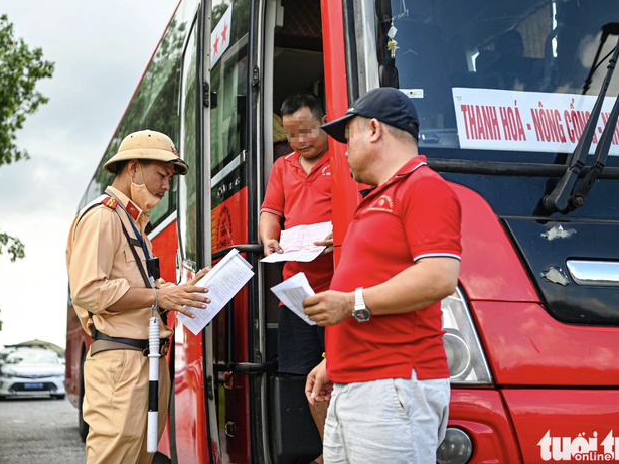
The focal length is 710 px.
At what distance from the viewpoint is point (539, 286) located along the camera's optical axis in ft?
8.06

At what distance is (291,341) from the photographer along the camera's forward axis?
321 cm

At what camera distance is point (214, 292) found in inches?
121

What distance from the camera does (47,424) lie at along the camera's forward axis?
11776 millimetres

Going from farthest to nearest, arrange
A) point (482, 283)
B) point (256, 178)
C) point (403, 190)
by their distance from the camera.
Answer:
1. point (256, 178)
2. point (482, 283)
3. point (403, 190)

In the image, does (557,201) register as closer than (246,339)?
Yes

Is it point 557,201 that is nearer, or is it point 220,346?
point 557,201

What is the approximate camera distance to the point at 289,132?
137 inches

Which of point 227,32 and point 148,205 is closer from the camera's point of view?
point 148,205

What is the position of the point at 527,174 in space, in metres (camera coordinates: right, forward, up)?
(0.81, 2.63, 0.21)

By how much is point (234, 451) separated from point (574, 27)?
252 cm

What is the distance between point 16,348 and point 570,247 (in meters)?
24.4

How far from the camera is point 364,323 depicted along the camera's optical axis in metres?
2.06

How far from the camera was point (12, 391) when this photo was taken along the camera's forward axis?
66.0 feet

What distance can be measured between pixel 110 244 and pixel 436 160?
1.39 m

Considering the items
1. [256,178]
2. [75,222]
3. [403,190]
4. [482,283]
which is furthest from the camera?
[256,178]

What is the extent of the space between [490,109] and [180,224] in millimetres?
2139

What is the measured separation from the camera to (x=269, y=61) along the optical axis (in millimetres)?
3690

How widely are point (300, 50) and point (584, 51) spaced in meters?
2.33

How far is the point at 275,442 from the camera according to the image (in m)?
3.30

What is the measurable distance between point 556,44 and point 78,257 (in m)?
2.16

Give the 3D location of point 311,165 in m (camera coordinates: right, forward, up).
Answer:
(0.01, 3.49, 0.33)

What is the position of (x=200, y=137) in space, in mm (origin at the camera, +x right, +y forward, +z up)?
(-539, 3492, 469)
